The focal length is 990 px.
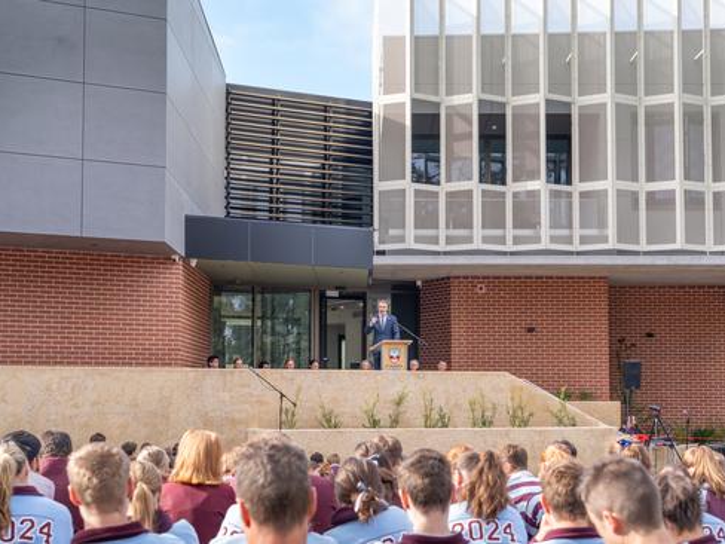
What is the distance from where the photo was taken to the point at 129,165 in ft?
53.4

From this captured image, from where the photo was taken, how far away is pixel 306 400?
15721 mm

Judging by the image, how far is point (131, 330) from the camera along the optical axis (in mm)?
17274

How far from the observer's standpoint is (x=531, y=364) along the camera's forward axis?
22.7 metres

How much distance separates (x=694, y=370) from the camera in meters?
24.5

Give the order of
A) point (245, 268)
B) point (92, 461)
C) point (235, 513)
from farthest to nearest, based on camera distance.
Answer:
point (245, 268)
point (235, 513)
point (92, 461)

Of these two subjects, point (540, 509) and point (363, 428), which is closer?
point (540, 509)

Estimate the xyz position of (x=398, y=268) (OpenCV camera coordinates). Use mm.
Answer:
(810, -83, 21909)

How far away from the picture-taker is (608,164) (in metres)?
21.8

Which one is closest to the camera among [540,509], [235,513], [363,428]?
[235,513]

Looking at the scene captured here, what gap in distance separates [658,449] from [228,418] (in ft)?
32.3

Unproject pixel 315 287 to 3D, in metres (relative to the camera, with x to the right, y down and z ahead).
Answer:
(-1.15, 0.38, 24.28)

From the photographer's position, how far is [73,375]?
14.5 m

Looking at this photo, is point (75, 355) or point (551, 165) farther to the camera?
point (551, 165)

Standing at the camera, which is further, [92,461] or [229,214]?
[229,214]

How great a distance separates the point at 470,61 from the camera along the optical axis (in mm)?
22167

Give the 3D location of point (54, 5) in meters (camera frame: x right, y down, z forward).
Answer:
(-4.95, -4.28, 15.96)

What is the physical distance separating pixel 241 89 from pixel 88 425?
10988 mm

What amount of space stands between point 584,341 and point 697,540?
18699 millimetres

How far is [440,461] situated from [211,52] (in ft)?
60.3

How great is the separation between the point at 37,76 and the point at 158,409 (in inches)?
223

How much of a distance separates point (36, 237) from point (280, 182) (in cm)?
788

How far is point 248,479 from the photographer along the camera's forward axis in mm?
3193
